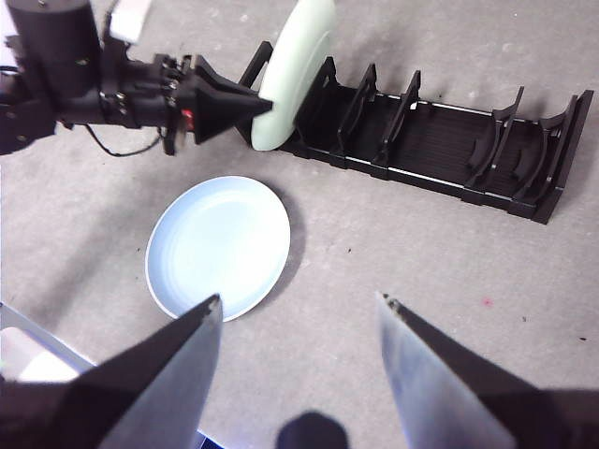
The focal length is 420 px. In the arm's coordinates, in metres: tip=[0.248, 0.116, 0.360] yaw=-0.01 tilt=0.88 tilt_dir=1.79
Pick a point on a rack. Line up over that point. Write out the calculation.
Rack: at (421, 144)
Where the gripper would land: (389, 400)
Error right in the picture ≈ 0.063 m
Error up in the picture ≈ 0.294 m
Picture right, in the arm's axes = (cos(yaw), sin(yaw)) = (cos(-0.01), sin(-0.01)) = (1.000, -0.010)
Picture up, in the arm's axes = (-sin(yaw), cos(yaw)) = (0.010, 1.000)
Move = error right × picture right + error up × picture up = 0.063 × (1.000, -0.010) + 0.294 × (0.010, 1.000) = (0.066, 0.293) m
New position = tip + move = (0.248, 0.116) + (0.066, 0.293) = (0.314, 0.409) m
Length of the move = √(0.066² + 0.293²) = 0.300 m
Lined up to begin with (within 0.02 m)? 0.300 ≥ 0.02, so no
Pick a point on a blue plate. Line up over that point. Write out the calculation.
Blue plate: at (218, 245)
Where the gripper would land: (389, 400)
Error right in the picture ≈ -0.210 m
Error up in the picture ≈ 0.191 m
Picture right, in the arm's axes = (cos(yaw), sin(yaw)) = (cos(-0.01), sin(-0.01)) = (1.000, -0.010)
Picture up, in the arm's axes = (-sin(yaw), cos(yaw)) = (0.010, 1.000)
Move = error right × picture right + error up × picture up = -0.210 × (1.000, -0.010) + 0.191 × (0.010, 1.000) = (-0.208, 0.193) m
New position = tip + move = (0.248, 0.116) + (-0.208, 0.193) = (0.040, 0.309) m
Length of the move = √((-0.208)² + 0.193²) = 0.284 m
Lined up to begin with (within 0.02 m)? 0.284 ≥ 0.02, so no
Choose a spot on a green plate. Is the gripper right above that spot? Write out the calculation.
Green plate: at (294, 70)
Where the gripper would land: (389, 400)
Error right in the picture ≈ -0.058 m
Error up in the picture ≈ 0.288 m
Picture right, in the arm's axes = (cos(yaw), sin(yaw)) = (cos(-0.01), sin(-0.01)) = (1.000, -0.010)
Picture up, in the arm's axes = (-sin(yaw), cos(yaw)) = (0.010, 1.000)
Move = error right × picture right + error up × picture up = -0.058 × (1.000, -0.010) + 0.288 × (0.010, 1.000) = (-0.055, 0.289) m
New position = tip + move = (0.248, 0.116) + (-0.055, 0.289) = (0.193, 0.405) m
Length of the move = √((-0.055)² + 0.289²) = 0.294 m
Lined up (within 0.02 m)? 0.294 ≥ 0.02, so no
